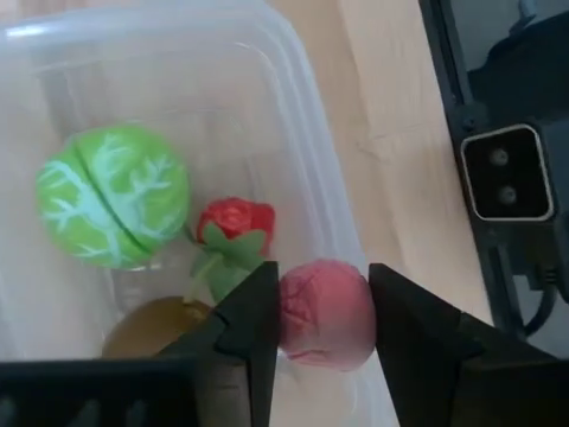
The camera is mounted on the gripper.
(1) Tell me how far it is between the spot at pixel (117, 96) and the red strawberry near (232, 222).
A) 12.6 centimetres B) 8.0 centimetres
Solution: B) 8.0 centimetres
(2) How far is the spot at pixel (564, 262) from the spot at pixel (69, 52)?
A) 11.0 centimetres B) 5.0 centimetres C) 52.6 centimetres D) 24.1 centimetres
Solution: D) 24.1 centimetres
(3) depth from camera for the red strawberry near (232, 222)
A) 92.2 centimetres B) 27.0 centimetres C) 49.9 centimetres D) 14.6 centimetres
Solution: D) 14.6 centimetres
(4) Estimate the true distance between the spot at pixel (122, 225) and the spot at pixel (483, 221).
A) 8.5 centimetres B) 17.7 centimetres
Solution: B) 17.7 centimetres
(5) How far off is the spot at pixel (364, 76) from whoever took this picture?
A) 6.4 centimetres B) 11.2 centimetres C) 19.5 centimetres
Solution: C) 19.5 centimetres
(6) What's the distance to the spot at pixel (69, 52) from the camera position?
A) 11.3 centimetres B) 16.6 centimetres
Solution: B) 16.6 centimetres
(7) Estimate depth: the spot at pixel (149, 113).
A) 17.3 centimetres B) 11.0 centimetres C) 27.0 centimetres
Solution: A) 17.3 centimetres
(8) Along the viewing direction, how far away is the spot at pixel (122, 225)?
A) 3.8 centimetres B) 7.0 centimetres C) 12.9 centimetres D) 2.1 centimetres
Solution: C) 12.9 centimetres
